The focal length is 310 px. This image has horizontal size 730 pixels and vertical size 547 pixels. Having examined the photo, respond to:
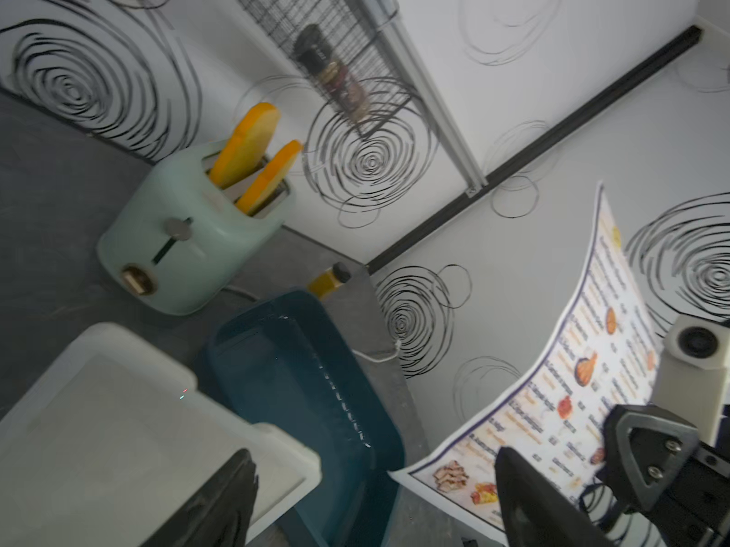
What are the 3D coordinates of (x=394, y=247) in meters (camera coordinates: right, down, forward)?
(0.095, -0.077, 0.974)

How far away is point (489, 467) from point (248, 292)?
452mm

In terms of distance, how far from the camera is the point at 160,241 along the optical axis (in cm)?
32.5

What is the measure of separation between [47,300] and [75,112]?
29.2 cm

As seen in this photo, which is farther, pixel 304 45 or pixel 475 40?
pixel 475 40

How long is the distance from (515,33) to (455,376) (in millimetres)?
720

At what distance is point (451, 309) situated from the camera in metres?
0.851

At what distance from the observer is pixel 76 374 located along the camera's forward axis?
15.7 centimetres

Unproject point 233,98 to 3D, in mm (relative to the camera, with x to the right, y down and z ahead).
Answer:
(-214, -268, 510)

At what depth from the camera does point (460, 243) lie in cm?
87.9

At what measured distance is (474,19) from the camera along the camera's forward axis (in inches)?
20.80

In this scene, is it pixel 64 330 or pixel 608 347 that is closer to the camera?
pixel 608 347

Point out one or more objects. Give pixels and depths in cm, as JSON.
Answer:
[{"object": "mint toaster", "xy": [184, 245], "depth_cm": 32.5}, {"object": "translucent white menu holder", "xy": [95, 425], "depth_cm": 17.0}, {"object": "dark teal bin", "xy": [299, 370], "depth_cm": 52.4}]

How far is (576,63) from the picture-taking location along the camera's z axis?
2.179ft

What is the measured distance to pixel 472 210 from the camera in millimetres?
878

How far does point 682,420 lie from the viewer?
0.628ft

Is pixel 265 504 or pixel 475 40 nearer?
pixel 265 504

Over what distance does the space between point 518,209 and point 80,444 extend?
0.884 metres
